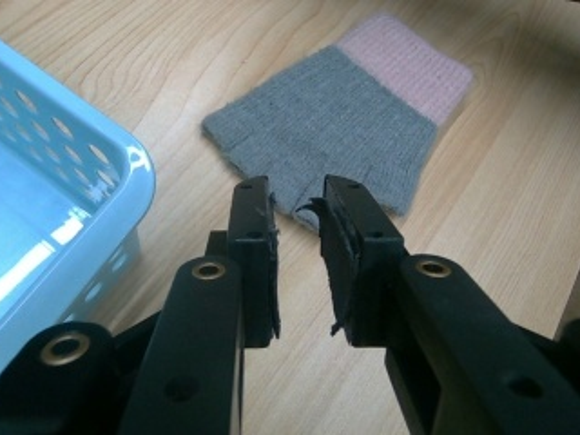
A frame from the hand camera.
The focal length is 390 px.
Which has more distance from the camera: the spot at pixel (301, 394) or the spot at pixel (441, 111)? the spot at pixel (441, 111)
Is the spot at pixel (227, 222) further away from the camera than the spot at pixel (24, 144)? yes
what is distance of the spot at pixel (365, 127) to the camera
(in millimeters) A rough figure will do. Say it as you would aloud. two hundred forty millimetres
